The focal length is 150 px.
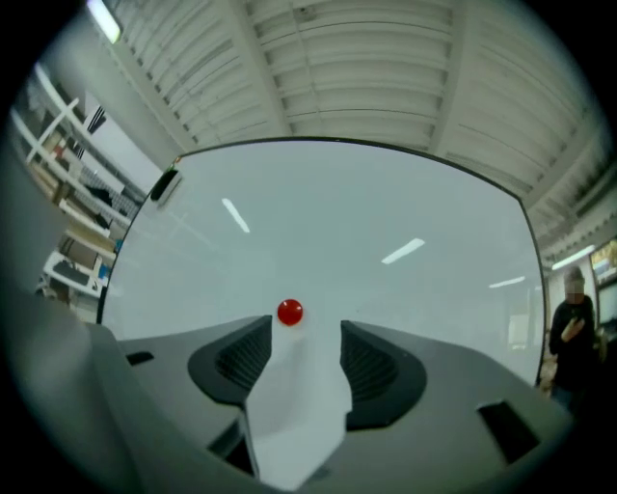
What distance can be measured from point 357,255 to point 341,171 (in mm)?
162

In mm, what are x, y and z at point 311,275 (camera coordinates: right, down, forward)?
(5, 37, 180)

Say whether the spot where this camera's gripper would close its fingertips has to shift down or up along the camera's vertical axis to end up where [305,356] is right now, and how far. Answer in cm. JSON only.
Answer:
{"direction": "down", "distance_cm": 7.4}

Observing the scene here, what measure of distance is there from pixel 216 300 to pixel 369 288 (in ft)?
0.682

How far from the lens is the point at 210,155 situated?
0.358 m

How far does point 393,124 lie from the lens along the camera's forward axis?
1008 millimetres

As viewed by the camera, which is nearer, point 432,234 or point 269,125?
point 432,234

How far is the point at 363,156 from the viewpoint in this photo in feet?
0.847

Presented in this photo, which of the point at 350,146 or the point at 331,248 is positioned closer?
the point at 331,248

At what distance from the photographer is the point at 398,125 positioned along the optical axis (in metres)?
1.000

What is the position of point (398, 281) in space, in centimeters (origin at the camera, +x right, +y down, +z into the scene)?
(11.2, 4.4, 16.2)

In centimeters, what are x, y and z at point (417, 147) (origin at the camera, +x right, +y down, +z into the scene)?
(111.9, -100.2, 110.8)

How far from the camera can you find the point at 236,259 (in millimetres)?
203

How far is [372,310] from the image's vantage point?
0.154 m

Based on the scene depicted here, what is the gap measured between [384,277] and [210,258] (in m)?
0.256

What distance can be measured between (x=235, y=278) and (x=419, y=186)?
1.114 ft

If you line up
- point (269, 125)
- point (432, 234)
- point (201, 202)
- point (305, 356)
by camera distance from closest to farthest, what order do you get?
1. point (305, 356)
2. point (432, 234)
3. point (201, 202)
4. point (269, 125)

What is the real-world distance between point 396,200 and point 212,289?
316 millimetres

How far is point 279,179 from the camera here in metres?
0.257

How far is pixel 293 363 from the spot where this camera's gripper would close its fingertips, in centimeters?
9.1

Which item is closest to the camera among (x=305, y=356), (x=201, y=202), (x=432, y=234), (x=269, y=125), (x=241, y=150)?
(x=305, y=356)

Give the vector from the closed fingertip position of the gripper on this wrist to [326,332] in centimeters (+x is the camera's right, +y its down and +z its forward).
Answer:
(2.8, 4.6, 4.5)

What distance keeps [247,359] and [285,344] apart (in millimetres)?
100

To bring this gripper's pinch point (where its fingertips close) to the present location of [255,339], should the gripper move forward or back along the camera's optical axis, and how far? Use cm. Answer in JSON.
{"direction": "back", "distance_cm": 2.9}

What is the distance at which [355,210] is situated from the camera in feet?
0.685

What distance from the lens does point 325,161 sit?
0.862 feet

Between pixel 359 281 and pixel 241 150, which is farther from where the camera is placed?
pixel 241 150
